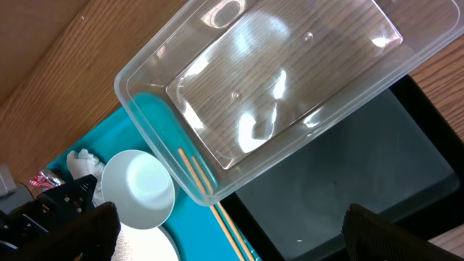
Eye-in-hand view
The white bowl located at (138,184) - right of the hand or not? No
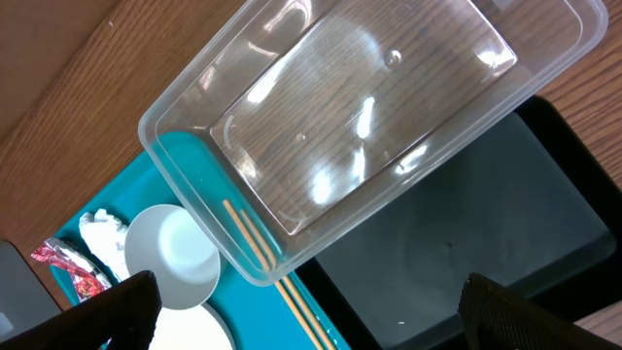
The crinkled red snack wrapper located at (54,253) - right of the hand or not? No
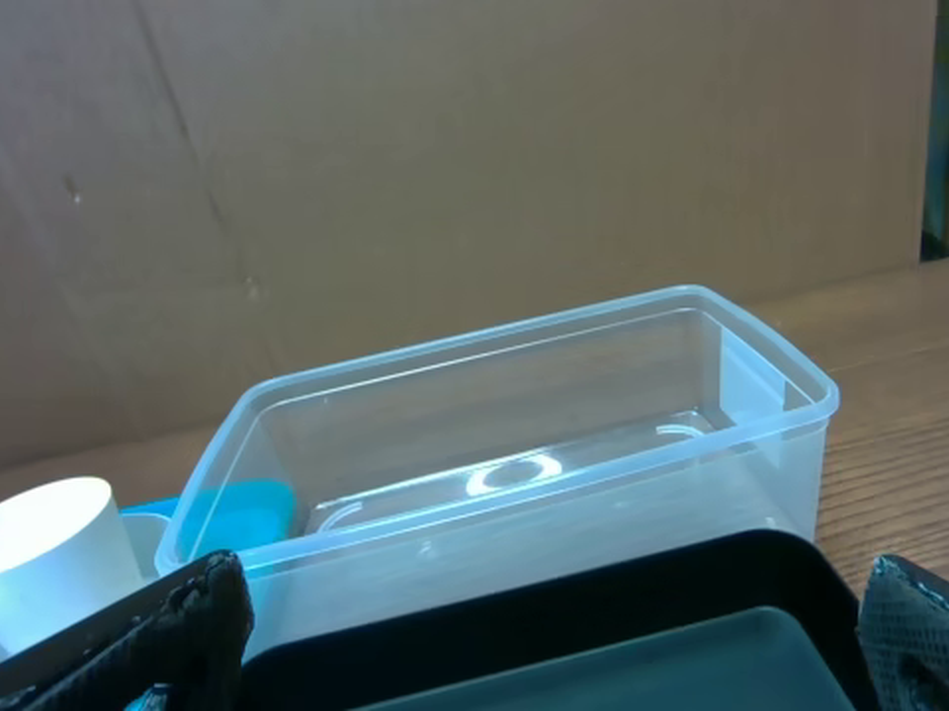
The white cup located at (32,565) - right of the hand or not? No
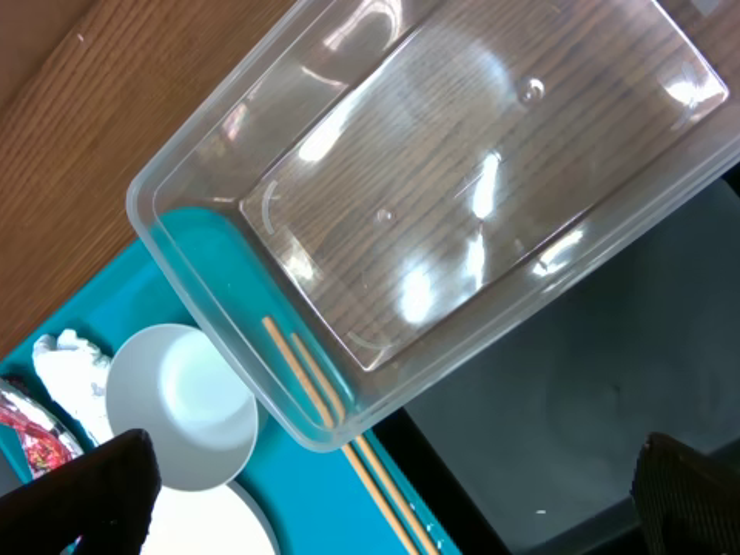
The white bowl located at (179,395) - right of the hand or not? No
